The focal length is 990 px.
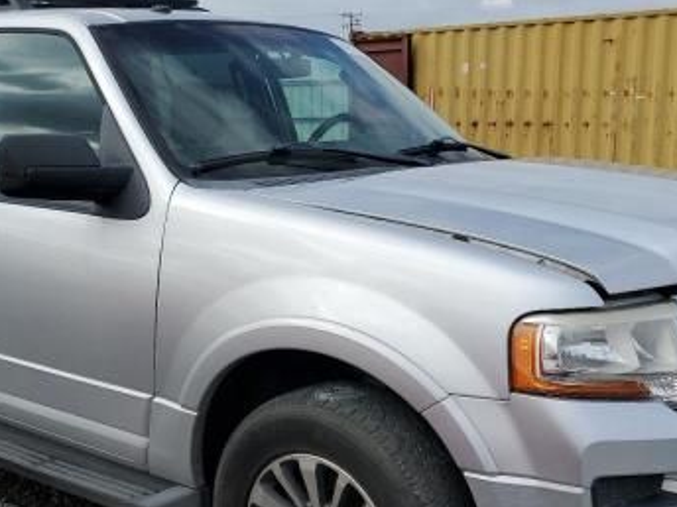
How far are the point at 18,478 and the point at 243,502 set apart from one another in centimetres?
185

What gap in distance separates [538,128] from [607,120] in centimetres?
88

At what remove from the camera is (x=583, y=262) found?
7.39 ft

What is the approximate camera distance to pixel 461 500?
234 centimetres

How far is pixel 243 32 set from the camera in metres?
3.65

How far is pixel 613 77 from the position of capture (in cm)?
1194

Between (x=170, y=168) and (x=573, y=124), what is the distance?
1003cm

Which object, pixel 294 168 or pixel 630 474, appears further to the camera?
pixel 294 168

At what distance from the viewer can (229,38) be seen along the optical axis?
354cm

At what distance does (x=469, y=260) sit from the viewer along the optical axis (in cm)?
229

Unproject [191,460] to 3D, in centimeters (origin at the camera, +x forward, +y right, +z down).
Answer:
(282, -43, 60)

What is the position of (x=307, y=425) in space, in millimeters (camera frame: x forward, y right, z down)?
(2480, -77, 436)

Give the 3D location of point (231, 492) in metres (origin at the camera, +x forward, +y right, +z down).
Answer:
(2.67, -0.29, 0.66)

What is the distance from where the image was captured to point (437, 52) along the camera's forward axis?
13.3m

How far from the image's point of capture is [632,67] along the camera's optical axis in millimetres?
11821

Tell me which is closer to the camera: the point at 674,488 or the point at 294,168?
the point at 674,488

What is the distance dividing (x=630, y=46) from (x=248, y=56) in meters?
9.19

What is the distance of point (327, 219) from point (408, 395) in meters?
0.52

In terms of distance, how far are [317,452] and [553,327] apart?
0.69 m

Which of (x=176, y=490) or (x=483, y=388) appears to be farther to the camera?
(x=176, y=490)

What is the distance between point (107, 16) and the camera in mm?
3338
